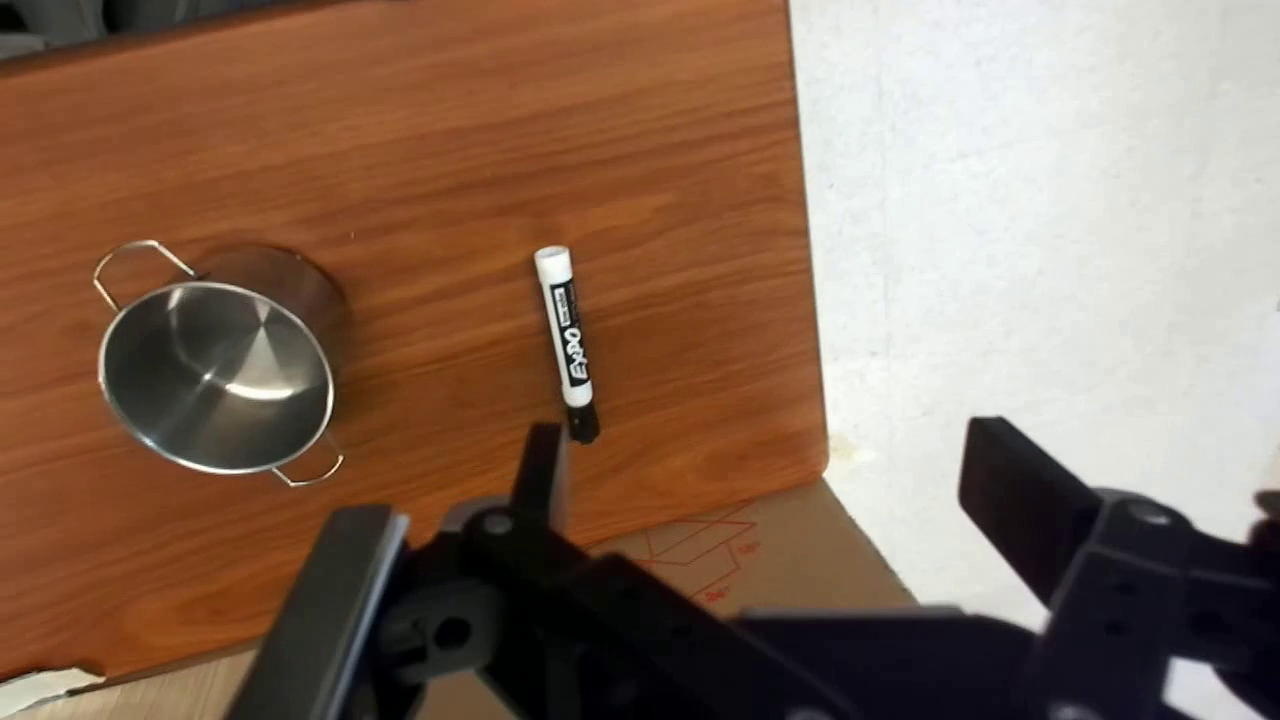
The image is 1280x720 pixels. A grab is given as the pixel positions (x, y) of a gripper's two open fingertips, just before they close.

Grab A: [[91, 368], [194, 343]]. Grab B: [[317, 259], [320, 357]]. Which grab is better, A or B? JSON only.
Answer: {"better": "A", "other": "finger_hits_object"}

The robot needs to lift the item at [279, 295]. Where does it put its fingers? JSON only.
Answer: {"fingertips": [[244, 216], [249, 317]]}

